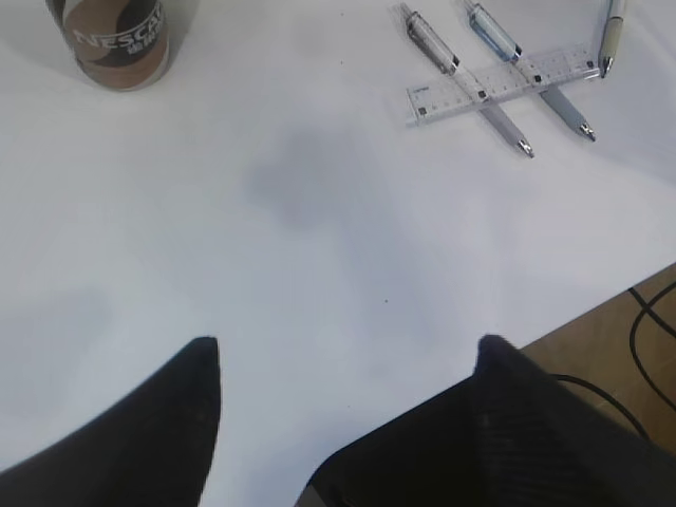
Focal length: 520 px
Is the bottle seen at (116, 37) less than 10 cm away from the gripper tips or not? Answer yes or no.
no
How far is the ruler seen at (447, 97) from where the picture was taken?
38.2 cm
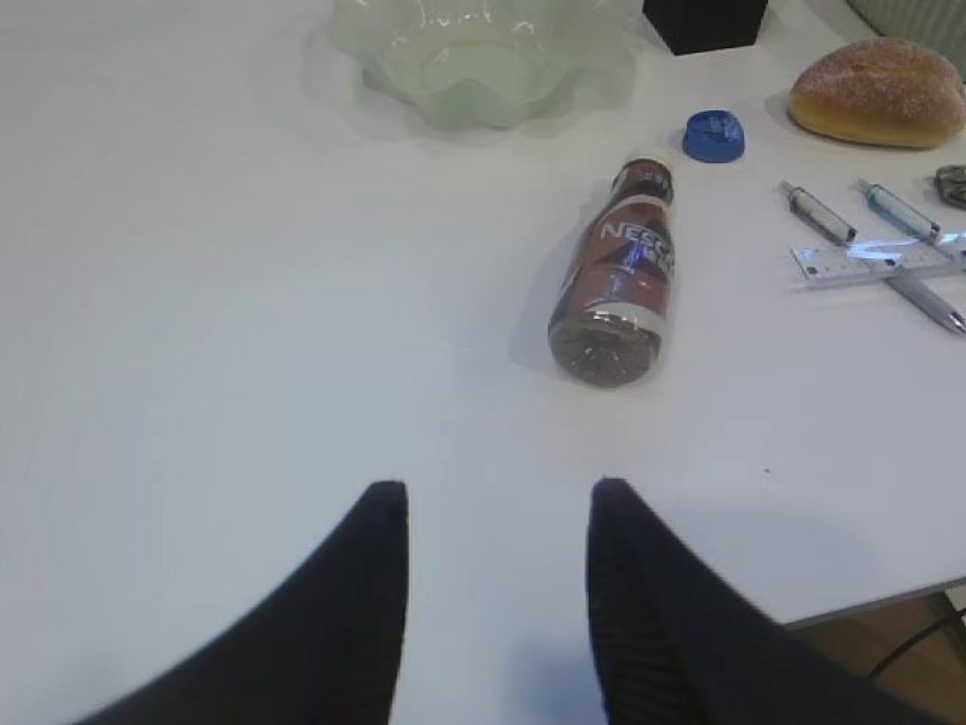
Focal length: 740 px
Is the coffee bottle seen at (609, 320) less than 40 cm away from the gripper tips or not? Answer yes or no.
yes
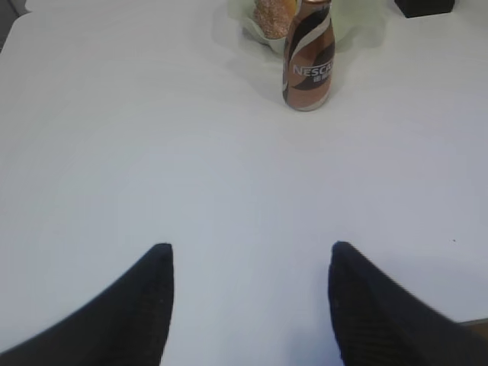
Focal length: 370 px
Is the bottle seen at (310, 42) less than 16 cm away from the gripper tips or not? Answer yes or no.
no
